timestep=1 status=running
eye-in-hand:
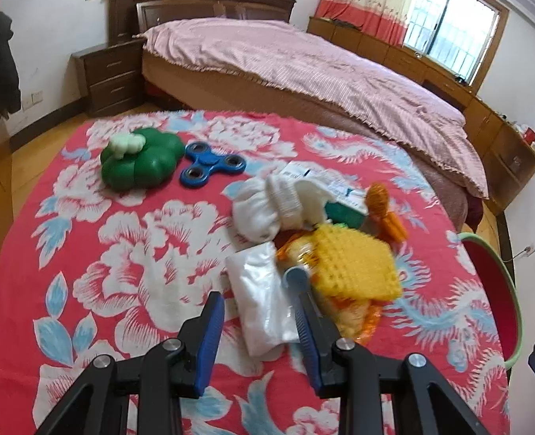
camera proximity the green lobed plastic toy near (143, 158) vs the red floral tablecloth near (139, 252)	red floral tablecloth
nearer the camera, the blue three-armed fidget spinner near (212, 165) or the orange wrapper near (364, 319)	orange wrapper
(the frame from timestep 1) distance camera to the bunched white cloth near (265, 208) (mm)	186
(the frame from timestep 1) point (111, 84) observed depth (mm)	1146
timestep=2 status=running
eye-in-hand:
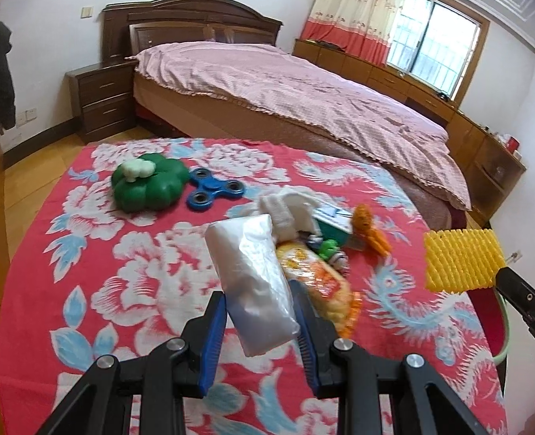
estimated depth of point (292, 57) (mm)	2095
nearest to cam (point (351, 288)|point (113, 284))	point (113, 284)
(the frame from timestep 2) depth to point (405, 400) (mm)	50
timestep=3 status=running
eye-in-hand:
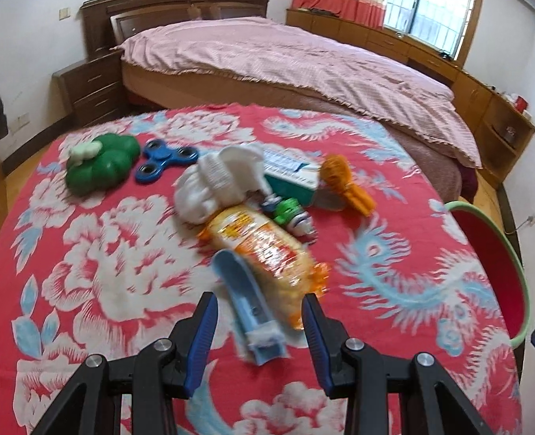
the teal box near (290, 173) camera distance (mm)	206
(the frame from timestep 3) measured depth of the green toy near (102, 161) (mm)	198
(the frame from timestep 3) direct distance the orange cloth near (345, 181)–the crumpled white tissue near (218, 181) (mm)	108
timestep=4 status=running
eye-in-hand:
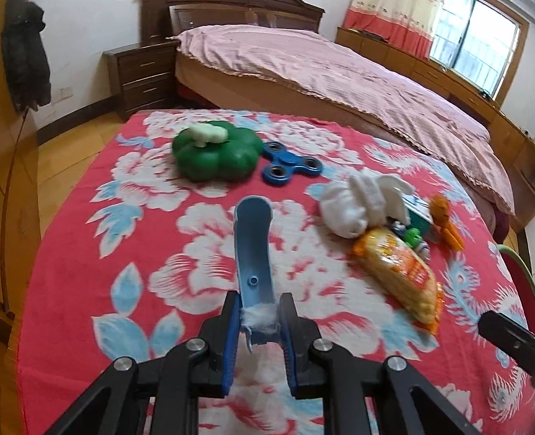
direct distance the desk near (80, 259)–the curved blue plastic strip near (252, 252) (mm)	143
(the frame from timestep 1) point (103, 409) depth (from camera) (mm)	39
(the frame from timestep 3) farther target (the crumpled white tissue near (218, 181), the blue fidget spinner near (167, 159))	blue fidget spinner
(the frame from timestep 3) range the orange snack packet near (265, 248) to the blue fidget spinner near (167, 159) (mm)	153
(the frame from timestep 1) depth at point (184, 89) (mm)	1101
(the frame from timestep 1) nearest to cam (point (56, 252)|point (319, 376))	point (319, 376)
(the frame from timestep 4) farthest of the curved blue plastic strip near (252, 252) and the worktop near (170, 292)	worktop
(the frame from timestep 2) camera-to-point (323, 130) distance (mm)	798
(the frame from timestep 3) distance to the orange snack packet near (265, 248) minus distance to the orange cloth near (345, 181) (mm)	-46
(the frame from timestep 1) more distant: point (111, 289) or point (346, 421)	point (111, 289)
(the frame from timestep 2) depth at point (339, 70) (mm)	2663
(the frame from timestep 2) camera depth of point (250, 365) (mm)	152
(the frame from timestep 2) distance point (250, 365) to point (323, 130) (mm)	795
